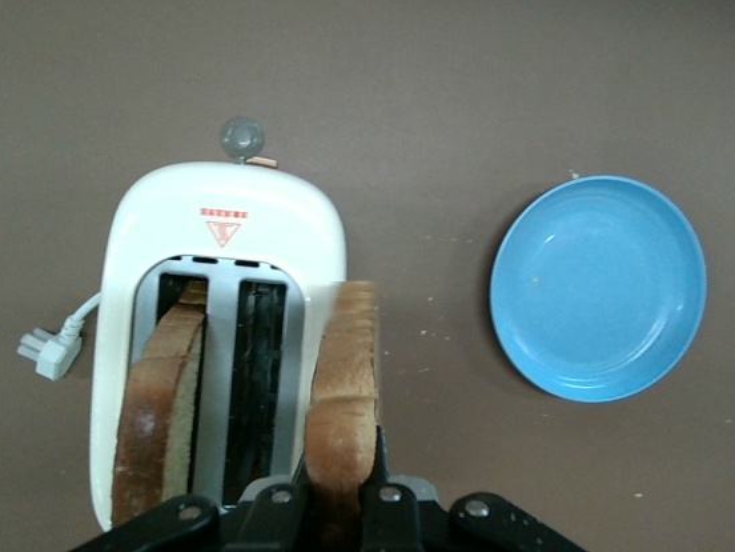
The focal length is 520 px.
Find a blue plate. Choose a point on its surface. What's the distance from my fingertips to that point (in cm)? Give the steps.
Where the fingertips would meet: at (346, 455), depth ≈ 16.4 cm
Blue plate: at (597, 294), depth ≈ 46.3 cm
Ahead = object depth − fingertip depth = 46.3 − 16.4 = 29.9 cm
Right of the fingertips ≈ 20.7 cm
Down from the fingertips ≈ -3.2 cm
Total distance = √(ahead² + right² + down²) = √(29.9² + 20.7² + (-3.2)²) = 36.5 cm
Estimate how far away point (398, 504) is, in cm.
11.4
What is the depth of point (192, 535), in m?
0.104
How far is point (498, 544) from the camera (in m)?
0.098
